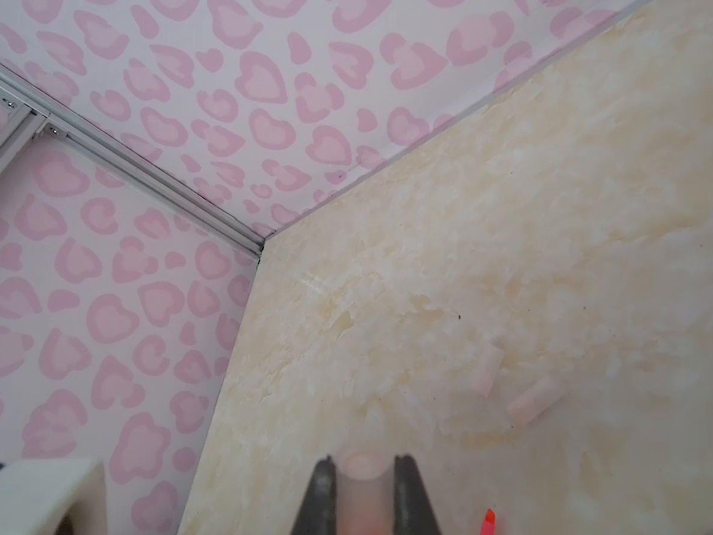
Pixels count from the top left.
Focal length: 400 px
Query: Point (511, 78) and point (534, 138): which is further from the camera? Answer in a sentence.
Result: Given point (511, 78) and point (534, 138), the farther one from the lens is point (511, 78).
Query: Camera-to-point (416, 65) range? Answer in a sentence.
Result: The distance between the lens and point (416, 65) is 485 mm.
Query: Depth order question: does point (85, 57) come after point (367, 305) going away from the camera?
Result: Yes.
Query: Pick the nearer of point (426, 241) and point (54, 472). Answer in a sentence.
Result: Out of point (426, 241) and point (54, 472), closest to the camera is point (54, 472).
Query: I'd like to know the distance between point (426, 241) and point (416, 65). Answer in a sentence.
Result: The distance from point (426, 241) to point (416, 65) is 213 mm.
